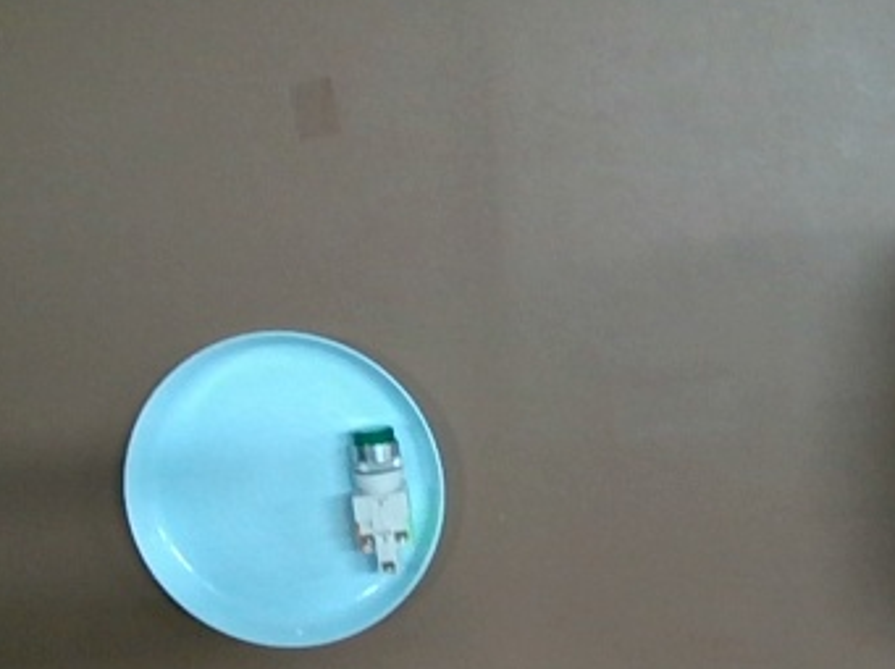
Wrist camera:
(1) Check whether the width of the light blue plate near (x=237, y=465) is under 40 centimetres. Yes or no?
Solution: Yes
